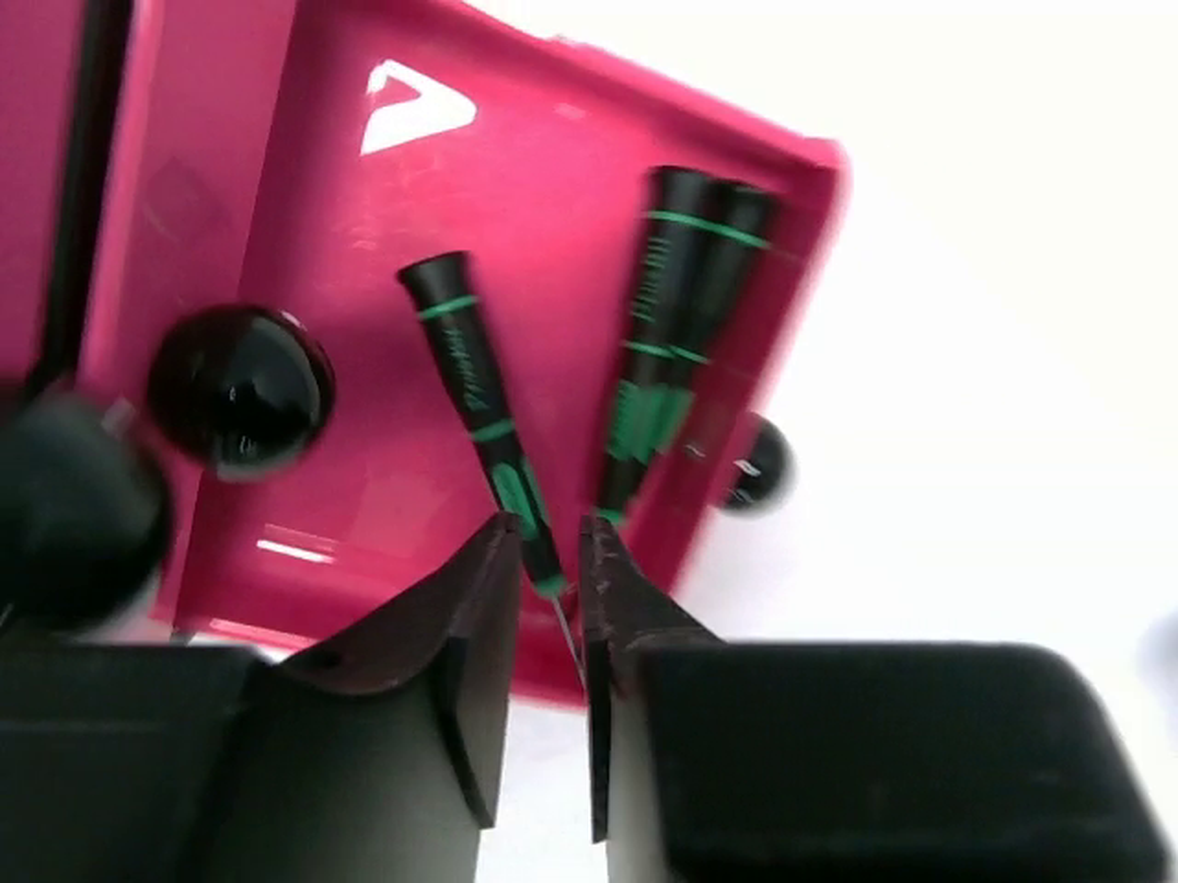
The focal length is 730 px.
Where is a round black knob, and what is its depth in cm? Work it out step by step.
Location: (240, 387)
Edges: (180, 448), (301, 327)
Size in pixels = sqrt((301 - 180)^2 + (448 - 327)^2) = 171 px
True size: about 2.9 cm
Depth = focal length * true size / size in pixels = 730 * 2.9 / 171 = 12.4 cm
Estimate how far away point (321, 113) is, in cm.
18.5
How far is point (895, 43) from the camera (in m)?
0.202
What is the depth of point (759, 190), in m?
0.195
